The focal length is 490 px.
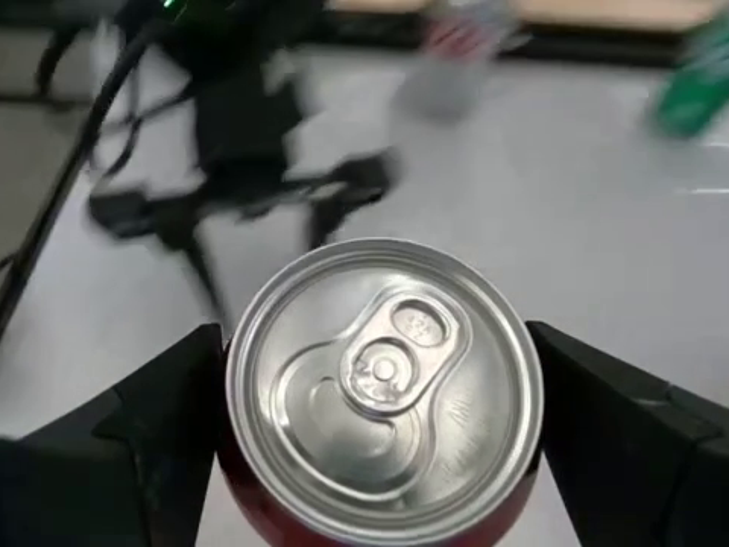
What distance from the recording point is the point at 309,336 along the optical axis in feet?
0.296

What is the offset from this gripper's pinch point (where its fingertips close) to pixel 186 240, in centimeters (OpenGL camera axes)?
(-10.3, 3.7, -16.1)

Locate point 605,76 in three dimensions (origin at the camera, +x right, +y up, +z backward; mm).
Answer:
(276, 226, -585)

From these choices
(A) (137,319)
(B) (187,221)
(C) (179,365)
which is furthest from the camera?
(A) (137,319)

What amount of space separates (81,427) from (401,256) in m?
0.062

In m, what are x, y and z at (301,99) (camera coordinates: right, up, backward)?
(-0.032, 0.087, -0.247)

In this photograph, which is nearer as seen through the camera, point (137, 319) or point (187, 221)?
point (187, 221)

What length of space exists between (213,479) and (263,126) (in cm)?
21.3

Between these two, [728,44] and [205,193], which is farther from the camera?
[728,44]

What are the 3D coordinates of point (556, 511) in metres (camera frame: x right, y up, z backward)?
(0.118, -0.147, -0.313)

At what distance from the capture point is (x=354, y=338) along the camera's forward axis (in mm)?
89

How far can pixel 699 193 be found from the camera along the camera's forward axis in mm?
485

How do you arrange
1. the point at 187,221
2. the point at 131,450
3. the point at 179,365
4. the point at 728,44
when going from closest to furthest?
the point at 131,450
the point at 179,365
the point at 187,221
the point at 728,44

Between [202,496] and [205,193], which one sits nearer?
[202,496]

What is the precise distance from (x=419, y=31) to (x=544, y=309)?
0.366 metres

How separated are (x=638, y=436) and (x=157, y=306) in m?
0.351

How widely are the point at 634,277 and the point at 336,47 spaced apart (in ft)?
1.306

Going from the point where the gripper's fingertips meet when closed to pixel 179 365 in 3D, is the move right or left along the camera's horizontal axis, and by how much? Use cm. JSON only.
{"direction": "left", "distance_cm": 3.5}

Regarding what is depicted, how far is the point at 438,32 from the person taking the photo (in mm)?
456

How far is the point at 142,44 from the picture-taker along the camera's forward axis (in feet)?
0.830

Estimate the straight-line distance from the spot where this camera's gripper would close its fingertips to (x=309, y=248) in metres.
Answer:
0.199

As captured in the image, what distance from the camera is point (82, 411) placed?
67 millimetres

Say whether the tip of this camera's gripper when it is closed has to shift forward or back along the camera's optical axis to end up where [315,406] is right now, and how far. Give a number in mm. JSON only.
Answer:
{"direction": "back", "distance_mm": 26}

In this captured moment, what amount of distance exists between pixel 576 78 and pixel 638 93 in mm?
69

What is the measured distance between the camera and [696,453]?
6.2cm

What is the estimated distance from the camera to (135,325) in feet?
1.159

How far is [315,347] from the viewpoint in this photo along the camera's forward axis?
0.089 meters
